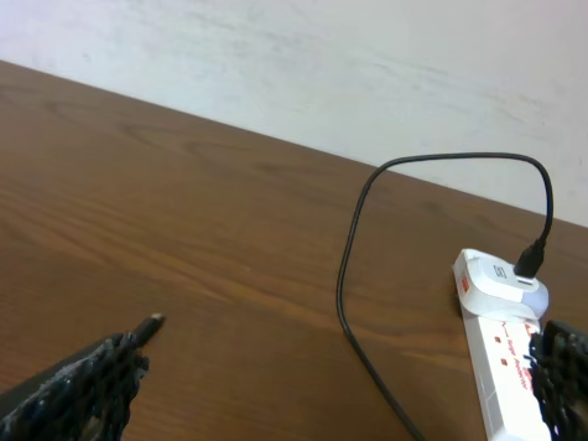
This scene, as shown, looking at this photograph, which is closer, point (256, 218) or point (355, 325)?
point (355, 325)

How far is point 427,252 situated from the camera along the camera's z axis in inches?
17.21

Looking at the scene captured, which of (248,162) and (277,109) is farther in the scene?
(277,109)

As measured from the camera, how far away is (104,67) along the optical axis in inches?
24.81

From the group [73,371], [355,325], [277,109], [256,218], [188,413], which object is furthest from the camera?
[277,109]

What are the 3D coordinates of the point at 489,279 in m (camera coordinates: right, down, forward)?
(0.161, 0.048, 0.318)

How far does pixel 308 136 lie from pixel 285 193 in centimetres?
15.7

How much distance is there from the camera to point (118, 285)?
0.322 m

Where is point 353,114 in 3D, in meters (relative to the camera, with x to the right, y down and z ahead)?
(0.087, -0.153, 0.576)

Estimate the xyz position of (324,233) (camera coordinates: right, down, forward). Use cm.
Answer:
(3.4, 1.4, 43.1)

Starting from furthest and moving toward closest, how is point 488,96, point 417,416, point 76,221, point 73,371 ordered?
1. point 488,96
2. point 76,221
3. point 417,416
4. point 73,371

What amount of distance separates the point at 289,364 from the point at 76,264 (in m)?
0.187

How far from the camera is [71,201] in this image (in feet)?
1.311

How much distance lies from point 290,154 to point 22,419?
0.531m

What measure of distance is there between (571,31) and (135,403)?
59.7cm

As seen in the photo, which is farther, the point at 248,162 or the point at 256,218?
the point at 248,162

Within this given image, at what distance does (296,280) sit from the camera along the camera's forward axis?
36.0 cm

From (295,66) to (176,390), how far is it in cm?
45.0

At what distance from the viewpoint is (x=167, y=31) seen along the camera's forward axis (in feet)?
1.904

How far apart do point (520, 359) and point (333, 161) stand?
1.225ft

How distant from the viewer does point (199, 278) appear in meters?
0.343

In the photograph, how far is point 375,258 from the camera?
411 mm

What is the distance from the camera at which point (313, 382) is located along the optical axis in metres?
0.278
